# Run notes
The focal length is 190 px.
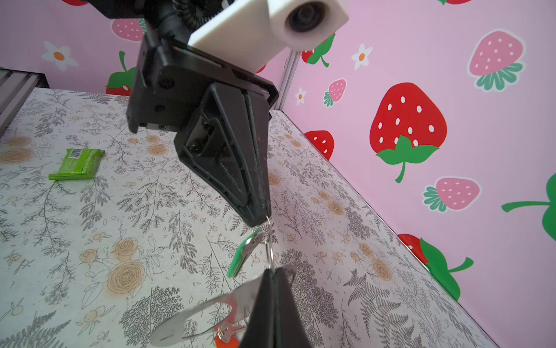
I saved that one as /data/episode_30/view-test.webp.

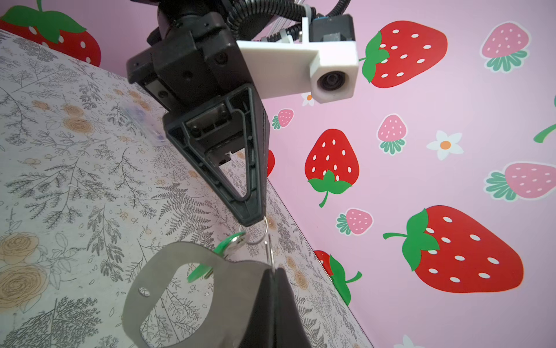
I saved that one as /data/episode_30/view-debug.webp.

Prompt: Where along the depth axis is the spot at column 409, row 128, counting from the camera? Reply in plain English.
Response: The spot at column 409, row 128 sits 49.2 centimeters from the camera.

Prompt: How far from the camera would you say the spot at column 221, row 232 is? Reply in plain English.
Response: The spot at column 221, row 232 has a depth from the camera of 39.5 centimeters.

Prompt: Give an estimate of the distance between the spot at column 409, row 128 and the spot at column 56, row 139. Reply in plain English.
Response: The spot at column 409, row 128 and the spot at column 56, row 139 are 71.3 centimeters apart.

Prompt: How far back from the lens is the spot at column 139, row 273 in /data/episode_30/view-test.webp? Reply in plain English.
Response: The distance between the lens and the spot at column 139, row 273 in /data/episode_30/view-test.webp is 25.8 centimeters.

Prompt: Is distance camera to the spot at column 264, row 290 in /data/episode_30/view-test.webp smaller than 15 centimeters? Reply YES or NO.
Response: YES.

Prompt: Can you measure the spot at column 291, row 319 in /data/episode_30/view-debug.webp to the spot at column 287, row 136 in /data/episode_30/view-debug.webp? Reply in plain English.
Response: Between the spot at column 291, row 319 in /data/episode_30/view-debug.webp and the spot at column 287, row 136 in /data/episode_30/view-debug.webp, the distance is 66.1 centimeters.

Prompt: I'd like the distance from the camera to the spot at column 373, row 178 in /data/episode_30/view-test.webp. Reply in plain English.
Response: The camera is separated from the spot at column 373, row 178 in /data/episode_30/view-test.webp by 55.1 centimeters.

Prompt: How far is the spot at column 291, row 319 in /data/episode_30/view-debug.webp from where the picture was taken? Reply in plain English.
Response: Measured from the camera, the spot at column 291, row 319 in /data/episode_30/view-debug.webp is 6.4 centimeters away.

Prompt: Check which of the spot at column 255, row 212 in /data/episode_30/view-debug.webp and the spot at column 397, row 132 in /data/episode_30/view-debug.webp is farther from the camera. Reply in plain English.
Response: Of the two, the spot at column 255, row 212 in /data/episode_30/view-debug.webp and the spot at column 397, row 132 in /data/episode_30/view-debug.webp, the farther is the spot at column 397, row 132 in /data/episode_30/view-debug.webp.

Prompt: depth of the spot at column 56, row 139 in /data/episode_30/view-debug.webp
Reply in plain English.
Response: The spot at column 56, row 139 in /data/episode_30/view-debug.webp lies at roughly 30.7 centimeters from the camera.

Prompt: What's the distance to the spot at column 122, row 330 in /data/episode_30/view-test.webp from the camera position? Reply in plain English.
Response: Looking through the camera, the spot at column 122, row 330 in /data/episode_30/view-test.webp is about 21.5 centimeters away.

